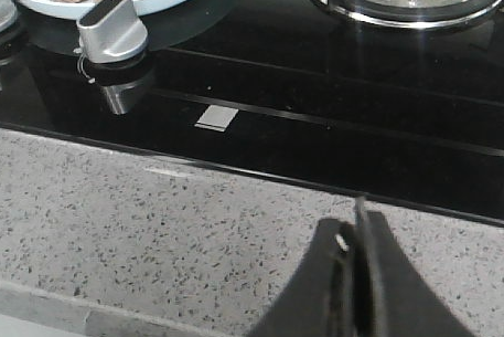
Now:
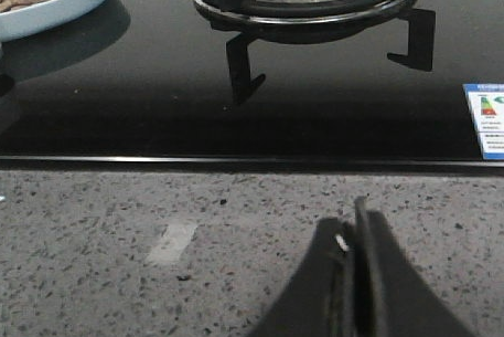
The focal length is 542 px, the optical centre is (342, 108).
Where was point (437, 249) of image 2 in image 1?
[485, 299]
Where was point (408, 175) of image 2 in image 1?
[472, 222]
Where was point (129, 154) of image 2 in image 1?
[255, 164]
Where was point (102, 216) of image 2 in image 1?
[237, 220]
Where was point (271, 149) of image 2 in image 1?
[365, 180]
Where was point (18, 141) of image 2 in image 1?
[169, 137]
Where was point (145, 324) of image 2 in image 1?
hidden
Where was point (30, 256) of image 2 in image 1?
[189, 250]
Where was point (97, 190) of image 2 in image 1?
[231, 194]
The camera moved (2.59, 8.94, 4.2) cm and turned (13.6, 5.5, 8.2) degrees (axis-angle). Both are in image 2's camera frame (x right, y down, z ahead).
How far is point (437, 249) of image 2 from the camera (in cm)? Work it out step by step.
Match in image 1: (485, 299)
Lens distortion: small
With the camera's turn undone = (485, 299) rotated by (-13.6, -5.5, -8.2) degrees = (481, 430)
Parallax in y = 430 − 249 = 181 px
Pixels from centre = 430 − 108 = 322 px
Depth = (focal length × move down − pixels from centre × move ahead) / parallax = (542 × 8.94 − 322 × 4.2) / 181 = (4845.48 − 1352.4) / 181 = 3493.08 / 181 = 19.3 cm
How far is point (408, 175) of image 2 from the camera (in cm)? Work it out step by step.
Match in image 1: (472, 222)
Lens distortion: small
With the camera's turn undone = (472, 222) rotated by (-13.6, -5.5, -8.2) degrees = (451, 344)
Parallax in y = 344 − 175 = 169 px
Pixels from centre = 344 − 108 = 236 px
Depth = (focal length × move down − pixels from centre × move ahead) / parallax = (542 × 8.94 − 236 × 4.2) / 169 = (4845.48 − 991.2) / 169 = 3854.28 / 169 = 22.8 cm
